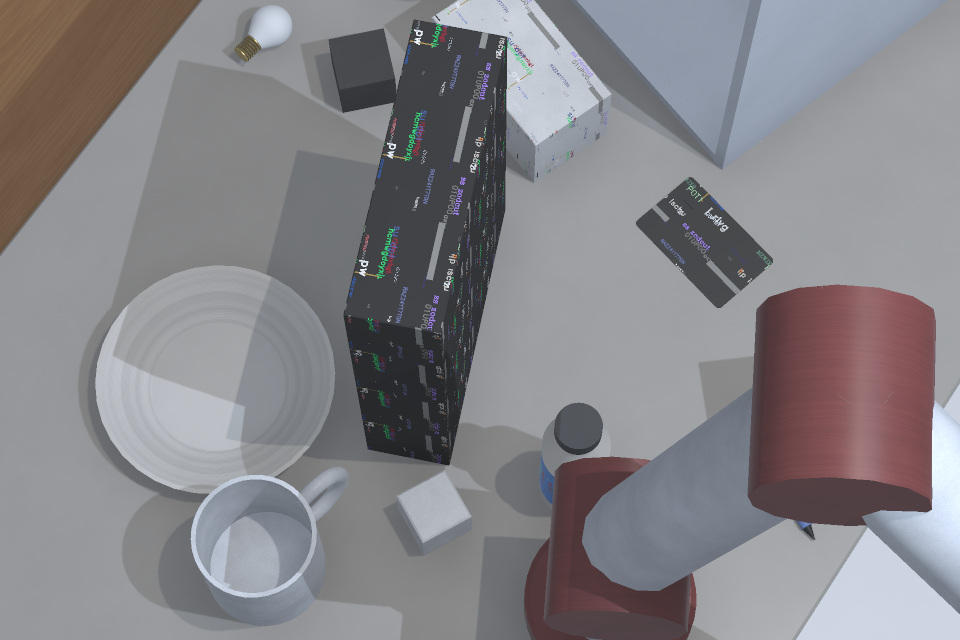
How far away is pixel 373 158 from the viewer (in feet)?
5.52

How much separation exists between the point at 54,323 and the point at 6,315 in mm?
34

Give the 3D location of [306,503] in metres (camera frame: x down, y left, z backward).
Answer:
(0.117, 0.110, -1.510)

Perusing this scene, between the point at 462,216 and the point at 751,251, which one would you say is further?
the point at 751,251

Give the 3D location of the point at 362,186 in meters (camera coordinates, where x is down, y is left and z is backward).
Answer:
(-0.094, 0.083, -1.675)

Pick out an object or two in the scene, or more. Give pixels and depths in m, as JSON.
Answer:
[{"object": "box", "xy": [538, 83], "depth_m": 1.626}, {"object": "block", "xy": [434, 512], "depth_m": 1.560}]

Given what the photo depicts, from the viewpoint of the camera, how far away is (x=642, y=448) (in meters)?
1.61

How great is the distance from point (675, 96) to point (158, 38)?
626mm

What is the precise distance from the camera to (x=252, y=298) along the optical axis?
5.357 ft

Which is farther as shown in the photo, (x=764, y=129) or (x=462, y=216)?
(x=764, y=129)

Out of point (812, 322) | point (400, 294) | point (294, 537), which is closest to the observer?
point (812, 322)

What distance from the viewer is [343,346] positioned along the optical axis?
163.6 cm

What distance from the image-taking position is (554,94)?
1623 millimetres

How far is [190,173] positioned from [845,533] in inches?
20.45

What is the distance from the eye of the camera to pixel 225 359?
162.9cm

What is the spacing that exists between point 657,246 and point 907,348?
57.2cm

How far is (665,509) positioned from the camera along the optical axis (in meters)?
1.26

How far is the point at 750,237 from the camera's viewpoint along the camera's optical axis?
1660mm
